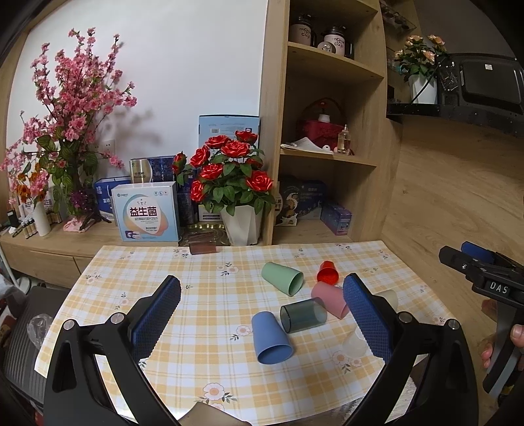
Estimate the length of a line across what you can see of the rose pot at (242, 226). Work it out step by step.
True size ~ 12.9 cm
Edge pixels: (225, 227), (260, 224)
Apparent size = sqrt((260 - 225)**2 + (227 - 224)**2) = 35 px
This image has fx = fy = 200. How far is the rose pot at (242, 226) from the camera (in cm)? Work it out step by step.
Depth = focal length * true size / apparent size = 200 * 12.9 / 35 = 73.7 cm
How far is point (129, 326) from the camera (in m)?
0.06
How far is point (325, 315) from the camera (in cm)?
39.4
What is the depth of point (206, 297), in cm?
48.6
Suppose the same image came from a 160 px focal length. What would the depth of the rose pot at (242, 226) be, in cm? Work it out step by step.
Depth = focal length * true size / apparent size = 160 * 12.9 / 35 = 59.0 cm
